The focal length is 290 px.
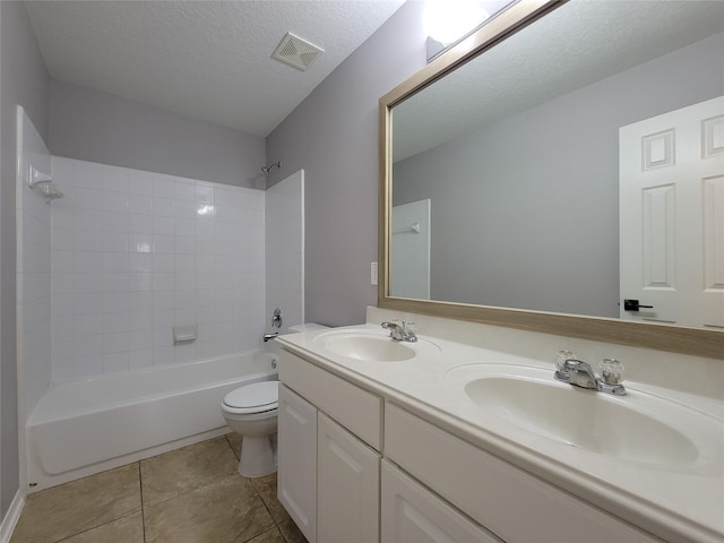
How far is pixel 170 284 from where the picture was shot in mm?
2287

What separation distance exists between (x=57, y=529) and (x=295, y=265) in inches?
67.6

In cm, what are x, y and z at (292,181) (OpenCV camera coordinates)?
(-55, -71, 227)

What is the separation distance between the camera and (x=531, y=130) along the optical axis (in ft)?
3.22

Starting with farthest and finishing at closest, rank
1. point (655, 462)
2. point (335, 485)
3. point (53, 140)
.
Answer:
point (53, 140), point (335, 485), point (655, 462)

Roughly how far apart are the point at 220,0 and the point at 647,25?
1653 mm

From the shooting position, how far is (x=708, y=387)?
613 millimetres

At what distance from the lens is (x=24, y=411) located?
1.39 metres

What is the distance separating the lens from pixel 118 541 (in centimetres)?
117

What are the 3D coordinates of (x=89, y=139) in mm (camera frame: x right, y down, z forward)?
(-1908, -924, 2010)

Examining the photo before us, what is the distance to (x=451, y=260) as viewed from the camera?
3.99 ft

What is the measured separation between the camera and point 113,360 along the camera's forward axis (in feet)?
6.77

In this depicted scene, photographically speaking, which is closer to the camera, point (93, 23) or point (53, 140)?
point (93, 23)

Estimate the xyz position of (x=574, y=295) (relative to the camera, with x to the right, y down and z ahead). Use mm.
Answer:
(631, 72, 852)

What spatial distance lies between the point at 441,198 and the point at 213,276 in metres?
2.08

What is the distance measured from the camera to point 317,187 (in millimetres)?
1984

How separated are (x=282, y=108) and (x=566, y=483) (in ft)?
8.45

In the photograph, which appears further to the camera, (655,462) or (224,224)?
(224,224)

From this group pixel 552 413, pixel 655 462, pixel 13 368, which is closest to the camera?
pixel 655 462

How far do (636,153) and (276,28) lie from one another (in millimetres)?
1686

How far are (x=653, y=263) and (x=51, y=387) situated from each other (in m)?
3.03

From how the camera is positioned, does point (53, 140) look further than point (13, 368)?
Yes

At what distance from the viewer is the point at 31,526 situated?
4.04 feet
